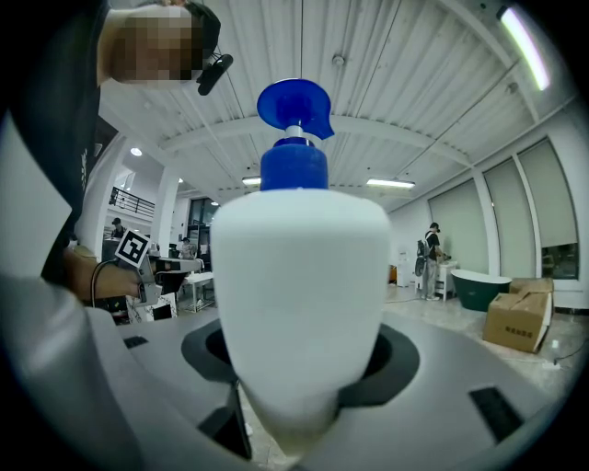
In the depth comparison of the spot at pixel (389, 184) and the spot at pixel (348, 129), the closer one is the spot at pixel (348, 129).
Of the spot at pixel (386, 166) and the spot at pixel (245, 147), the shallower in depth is the spot at pixel (245, 147).
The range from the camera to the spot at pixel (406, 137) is 1.39 meters.
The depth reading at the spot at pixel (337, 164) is 2.44 meters.
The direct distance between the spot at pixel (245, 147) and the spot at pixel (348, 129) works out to 1.56 meters.
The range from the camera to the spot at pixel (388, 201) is 4.04 meters.
